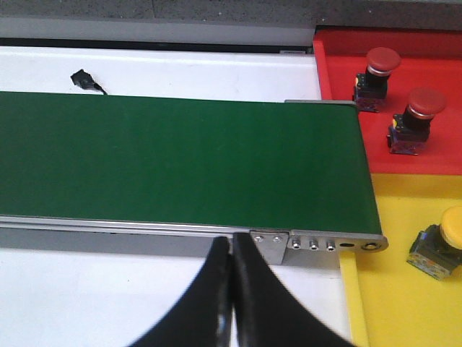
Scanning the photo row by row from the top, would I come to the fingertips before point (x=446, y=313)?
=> Yes
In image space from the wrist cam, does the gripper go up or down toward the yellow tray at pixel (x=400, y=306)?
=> Down
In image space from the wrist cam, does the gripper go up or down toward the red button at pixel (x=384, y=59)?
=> Up
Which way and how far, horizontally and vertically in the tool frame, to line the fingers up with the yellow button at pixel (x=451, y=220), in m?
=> 0.176 meters right / 0.073 meters down
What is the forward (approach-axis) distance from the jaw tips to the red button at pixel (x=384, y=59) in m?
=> 0.330 meters
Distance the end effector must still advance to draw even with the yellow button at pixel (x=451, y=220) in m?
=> 0.159 meters
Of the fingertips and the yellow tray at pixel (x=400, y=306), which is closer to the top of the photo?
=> The fingertips
